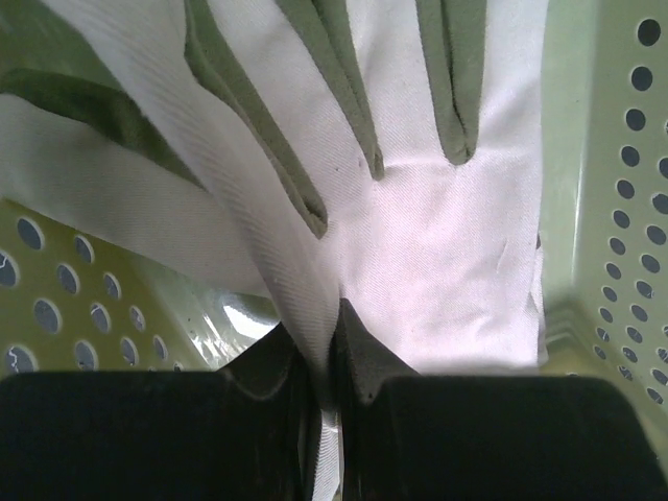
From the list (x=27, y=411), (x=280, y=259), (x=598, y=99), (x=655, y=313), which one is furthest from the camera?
(x=655, y=313)

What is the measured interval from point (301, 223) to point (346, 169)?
0.023 meters

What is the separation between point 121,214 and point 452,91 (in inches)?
4.30

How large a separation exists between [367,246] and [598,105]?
10.3cm

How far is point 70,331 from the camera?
113 mm

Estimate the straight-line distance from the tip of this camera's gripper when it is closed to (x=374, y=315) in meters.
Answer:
0.027

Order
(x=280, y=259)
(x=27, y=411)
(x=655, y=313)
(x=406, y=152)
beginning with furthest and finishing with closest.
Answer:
(x=655, y=313) → (x=406, y=152) → (x=280, y=259) → (x=27, y=411)

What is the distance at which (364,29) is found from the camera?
0.106 m

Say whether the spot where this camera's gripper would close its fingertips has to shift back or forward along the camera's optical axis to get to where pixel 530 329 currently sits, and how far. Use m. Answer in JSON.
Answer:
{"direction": "forward", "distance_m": 0.039}

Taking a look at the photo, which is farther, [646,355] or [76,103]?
[646,355]

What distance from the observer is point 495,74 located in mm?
123

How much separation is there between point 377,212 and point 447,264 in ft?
0.137

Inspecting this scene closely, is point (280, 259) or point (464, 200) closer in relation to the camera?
point (280, 259)

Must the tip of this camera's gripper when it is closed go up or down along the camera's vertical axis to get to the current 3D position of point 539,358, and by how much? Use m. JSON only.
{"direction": "down", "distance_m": 0.037}

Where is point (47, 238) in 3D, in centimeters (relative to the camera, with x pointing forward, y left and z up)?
(11.4, 7.8, 0.4)

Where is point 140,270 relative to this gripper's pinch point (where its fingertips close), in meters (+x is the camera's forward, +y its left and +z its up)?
(0.001, 0.068, 0.013)

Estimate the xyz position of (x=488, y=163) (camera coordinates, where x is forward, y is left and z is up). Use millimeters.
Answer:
(140, -56, 31)

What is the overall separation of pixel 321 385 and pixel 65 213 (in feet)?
0.291

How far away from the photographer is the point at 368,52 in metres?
0.109

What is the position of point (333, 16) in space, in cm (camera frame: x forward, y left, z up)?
(10.1, -0.2, 5.9)

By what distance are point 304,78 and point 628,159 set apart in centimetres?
12.9

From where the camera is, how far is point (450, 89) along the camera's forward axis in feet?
0.399

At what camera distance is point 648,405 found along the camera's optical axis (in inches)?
7.69

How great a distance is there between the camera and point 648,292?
0.570 feet

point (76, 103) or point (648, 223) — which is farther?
point (648, 223)

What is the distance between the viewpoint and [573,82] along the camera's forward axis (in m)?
0.151

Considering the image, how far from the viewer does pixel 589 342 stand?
0.715 feet
